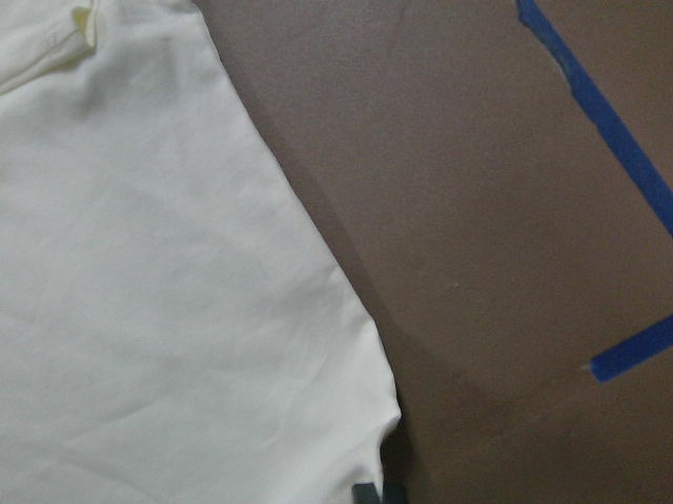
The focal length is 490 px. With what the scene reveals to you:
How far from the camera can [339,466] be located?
18.9 cm

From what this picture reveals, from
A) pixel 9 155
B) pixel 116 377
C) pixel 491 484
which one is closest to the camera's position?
pixel 491 484

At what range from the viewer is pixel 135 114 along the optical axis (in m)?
0.24

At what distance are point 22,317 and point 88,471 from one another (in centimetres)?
7.9

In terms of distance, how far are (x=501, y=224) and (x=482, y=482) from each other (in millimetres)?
104

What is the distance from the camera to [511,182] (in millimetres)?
204

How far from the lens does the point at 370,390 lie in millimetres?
196

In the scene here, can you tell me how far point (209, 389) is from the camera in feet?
0.70

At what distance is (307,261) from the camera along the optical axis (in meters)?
0.21

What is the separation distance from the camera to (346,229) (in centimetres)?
21.4

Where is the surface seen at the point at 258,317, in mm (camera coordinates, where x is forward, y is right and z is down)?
(213, -35, 29)

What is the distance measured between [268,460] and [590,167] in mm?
181

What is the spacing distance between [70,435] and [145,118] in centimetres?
15.2

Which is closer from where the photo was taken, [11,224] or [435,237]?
[435,237]

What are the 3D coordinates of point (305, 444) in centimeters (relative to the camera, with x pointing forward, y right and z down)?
(20.3, -1.3, 8.1)

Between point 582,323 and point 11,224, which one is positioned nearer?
point 582,323

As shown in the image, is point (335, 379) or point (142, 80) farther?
point (142, 80)

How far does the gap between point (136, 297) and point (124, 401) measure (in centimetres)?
4.7

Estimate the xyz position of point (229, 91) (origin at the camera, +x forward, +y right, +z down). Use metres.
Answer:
(0.229, -0.051, -0.075)

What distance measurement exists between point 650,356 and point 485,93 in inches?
4.93

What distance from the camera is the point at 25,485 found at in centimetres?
22.3

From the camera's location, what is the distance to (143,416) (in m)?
0.22

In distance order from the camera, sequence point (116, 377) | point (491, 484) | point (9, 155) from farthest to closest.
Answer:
point (9, 155) → point (116, 377) → point (491, 484)
